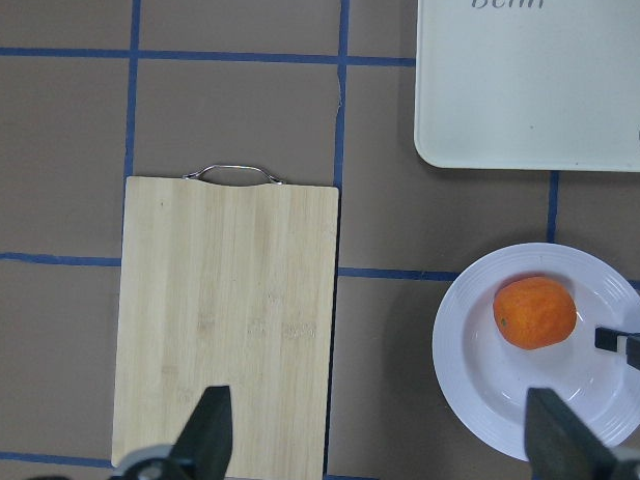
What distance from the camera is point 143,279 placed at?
21.95 inches

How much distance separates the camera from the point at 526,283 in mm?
492

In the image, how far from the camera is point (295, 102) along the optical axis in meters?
0.549

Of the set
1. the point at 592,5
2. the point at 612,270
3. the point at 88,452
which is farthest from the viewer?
the point at 88,452

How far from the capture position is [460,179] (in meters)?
0.539

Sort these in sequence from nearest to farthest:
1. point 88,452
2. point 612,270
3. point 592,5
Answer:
point 612,270 → point 592,5 → point 88,452

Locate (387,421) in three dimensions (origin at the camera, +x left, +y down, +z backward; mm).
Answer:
(-77, 208, -550)

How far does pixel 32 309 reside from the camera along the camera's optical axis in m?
0.572

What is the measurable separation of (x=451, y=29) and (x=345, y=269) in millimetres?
294

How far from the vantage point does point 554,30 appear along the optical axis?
1.731ft

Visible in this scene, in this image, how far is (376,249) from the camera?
54.7cm

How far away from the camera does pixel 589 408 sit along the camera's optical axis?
52.6cm

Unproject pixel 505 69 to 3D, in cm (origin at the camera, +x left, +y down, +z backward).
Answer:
(-20.7, -19.0, -53.2)

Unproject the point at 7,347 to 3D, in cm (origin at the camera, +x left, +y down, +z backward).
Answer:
(37.3, 12.9, -57.5)

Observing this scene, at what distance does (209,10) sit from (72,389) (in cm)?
47.2

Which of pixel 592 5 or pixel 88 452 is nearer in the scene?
pixel 592 5

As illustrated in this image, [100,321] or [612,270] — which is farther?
[100,321]

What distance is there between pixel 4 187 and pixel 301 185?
353 millimetres

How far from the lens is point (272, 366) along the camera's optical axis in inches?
21.65

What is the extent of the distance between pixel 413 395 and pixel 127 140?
0.443m

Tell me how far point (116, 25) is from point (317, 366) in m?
0.459

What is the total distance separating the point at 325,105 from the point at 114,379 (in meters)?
0.404

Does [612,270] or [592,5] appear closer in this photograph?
[612,270]
